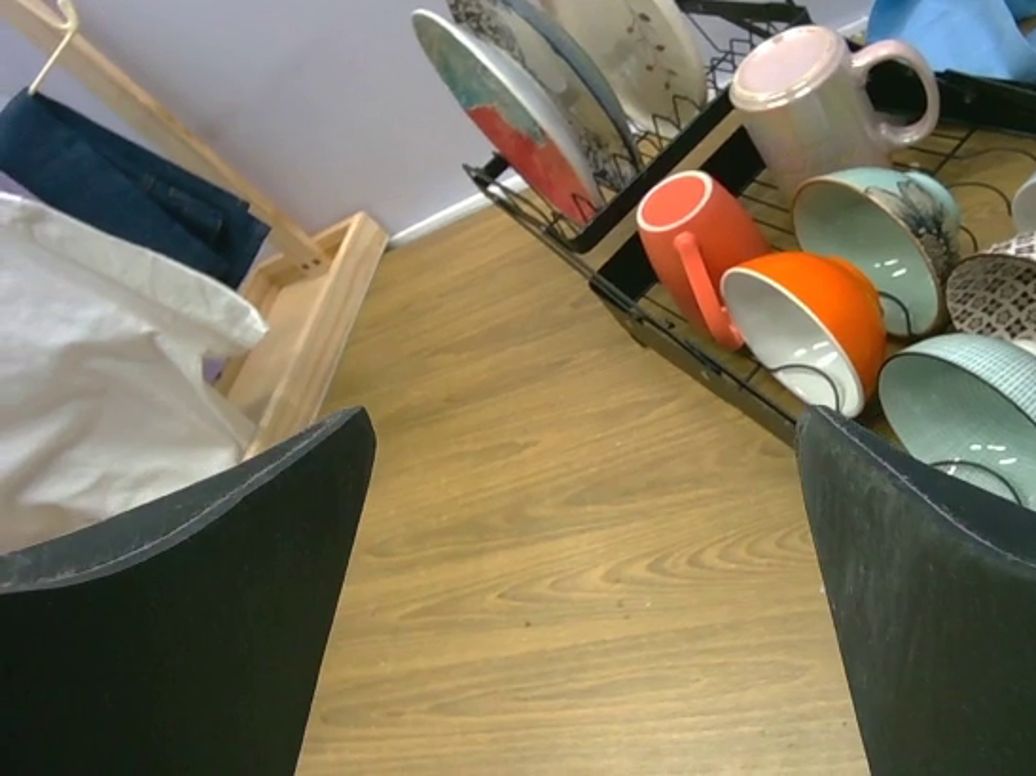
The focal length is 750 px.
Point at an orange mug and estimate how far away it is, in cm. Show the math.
Pixel: (696, 231)
Opposite edges: (666, 286), (756, 227)
Span in the image = sqrt((756 - 666)^2 + (286 - 227)^2) = 108 px
Real span ≈ 7.4 cm
Depth = focal length * real span / span in the image = 750 * 7.4 / 108 = 51.4 cm
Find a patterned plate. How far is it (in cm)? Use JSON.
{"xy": [574, 67], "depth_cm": 49.9}
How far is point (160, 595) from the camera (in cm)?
8.0
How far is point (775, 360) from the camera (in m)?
0.50
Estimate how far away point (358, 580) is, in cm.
64.1
